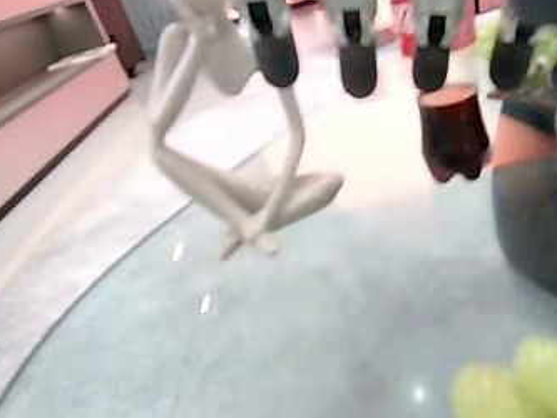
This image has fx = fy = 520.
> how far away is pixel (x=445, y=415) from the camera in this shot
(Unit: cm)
roughly 23.7 centimeters
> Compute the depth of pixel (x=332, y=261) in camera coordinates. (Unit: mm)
roughly 371 millimeters
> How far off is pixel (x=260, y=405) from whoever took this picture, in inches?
roughly 11.3 inches
